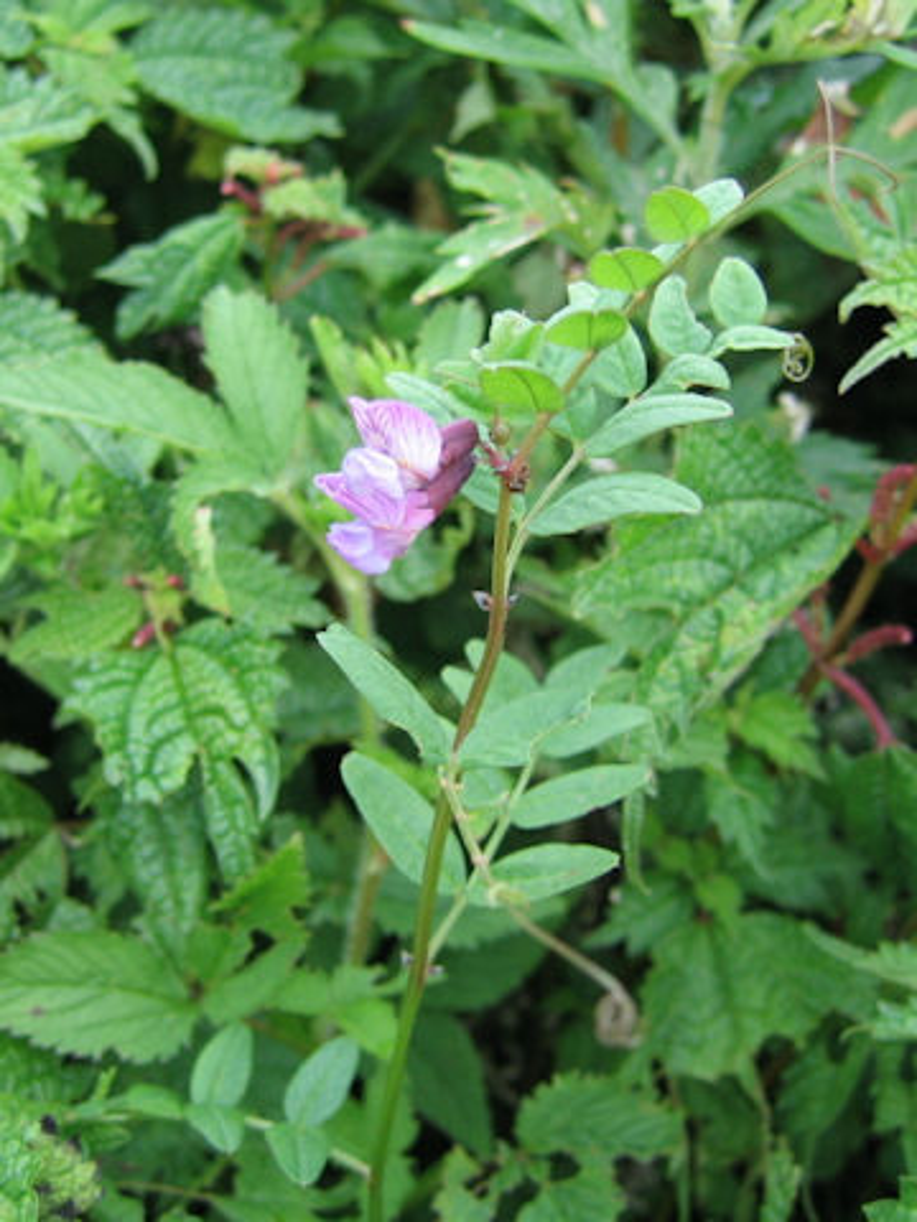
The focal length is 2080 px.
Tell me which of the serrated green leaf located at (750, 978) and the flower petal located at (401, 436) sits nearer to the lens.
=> flower petal
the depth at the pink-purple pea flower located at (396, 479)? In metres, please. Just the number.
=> 0.217
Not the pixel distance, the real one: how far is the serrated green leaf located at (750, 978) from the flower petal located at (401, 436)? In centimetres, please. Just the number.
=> 12.8
